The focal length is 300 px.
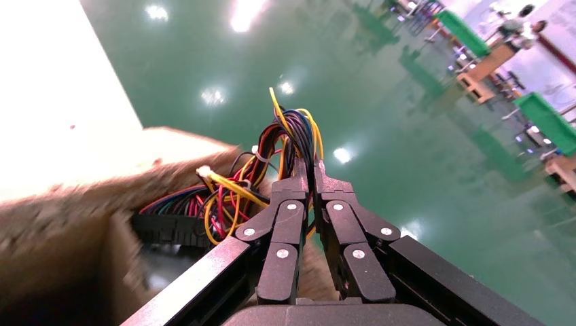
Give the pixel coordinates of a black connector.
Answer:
(170, 227)

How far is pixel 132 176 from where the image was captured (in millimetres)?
190

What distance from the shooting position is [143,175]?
19.5 centimetres
